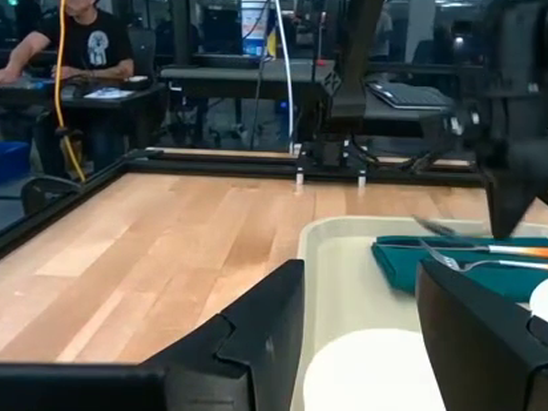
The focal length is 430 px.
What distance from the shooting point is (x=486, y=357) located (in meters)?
0.067

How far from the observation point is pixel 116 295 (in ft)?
1.427

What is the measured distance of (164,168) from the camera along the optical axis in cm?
79.7

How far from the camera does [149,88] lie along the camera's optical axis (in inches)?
88.97

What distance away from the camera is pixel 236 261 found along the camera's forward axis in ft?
1.634

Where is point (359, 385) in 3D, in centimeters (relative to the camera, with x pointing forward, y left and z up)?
(20.1, -4.1, -8.5)

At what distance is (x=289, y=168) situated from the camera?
786 millimetres

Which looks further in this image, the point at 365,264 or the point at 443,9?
the point at 443,9

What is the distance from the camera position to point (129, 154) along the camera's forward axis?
84.3 cm

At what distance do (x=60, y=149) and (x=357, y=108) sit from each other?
191.2cm

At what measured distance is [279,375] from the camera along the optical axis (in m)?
0.075

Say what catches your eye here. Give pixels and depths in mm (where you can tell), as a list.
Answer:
- cup [367,385]: 201 mm
- person [73,39]

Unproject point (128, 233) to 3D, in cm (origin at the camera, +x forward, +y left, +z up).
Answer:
(56.2, 18.2, -3.5)

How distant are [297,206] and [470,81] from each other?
1.111 feet

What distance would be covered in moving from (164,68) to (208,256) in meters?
0.786

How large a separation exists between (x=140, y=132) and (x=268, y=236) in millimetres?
1756

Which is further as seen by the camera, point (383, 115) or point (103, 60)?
point (103, 60)

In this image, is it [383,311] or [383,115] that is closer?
[383,311]
